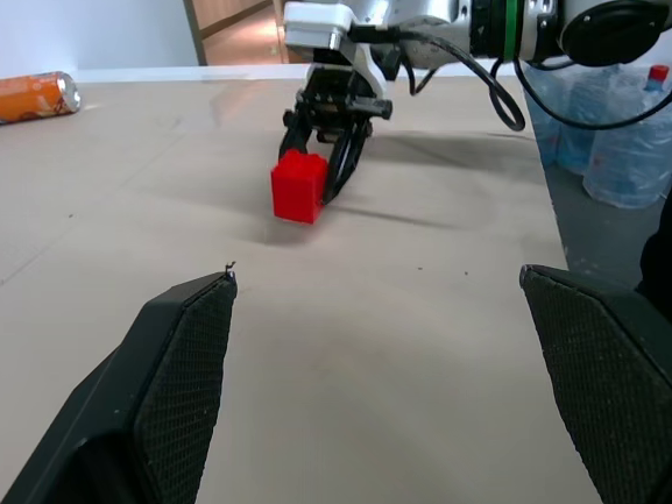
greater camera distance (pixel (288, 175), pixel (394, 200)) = pixel (394, 200)
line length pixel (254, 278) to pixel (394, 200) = 5.2 inches
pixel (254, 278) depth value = 12.0 inches
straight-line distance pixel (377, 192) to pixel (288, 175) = 3.6 inches
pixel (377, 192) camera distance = 15.0 inches
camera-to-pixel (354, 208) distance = 14.3 inches
